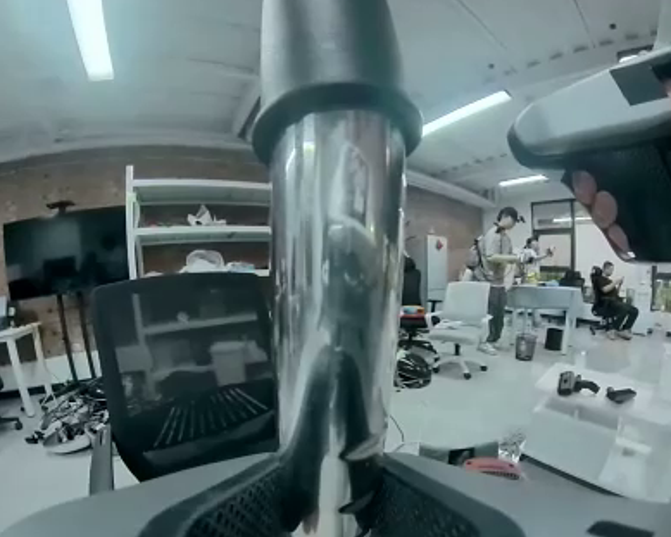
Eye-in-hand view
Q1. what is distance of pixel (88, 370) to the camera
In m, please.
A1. I'd estimate 1.925 metres.

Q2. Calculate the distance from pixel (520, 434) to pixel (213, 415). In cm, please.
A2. roughly 178.2 centimetres

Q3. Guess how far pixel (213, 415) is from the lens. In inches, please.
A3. 23.2 inches, roughly.

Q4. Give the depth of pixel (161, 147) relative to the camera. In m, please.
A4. I'd say 2.673 metres.

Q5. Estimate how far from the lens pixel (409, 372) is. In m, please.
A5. 2.120 metres, roughly.

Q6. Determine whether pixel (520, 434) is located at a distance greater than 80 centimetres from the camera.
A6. yes

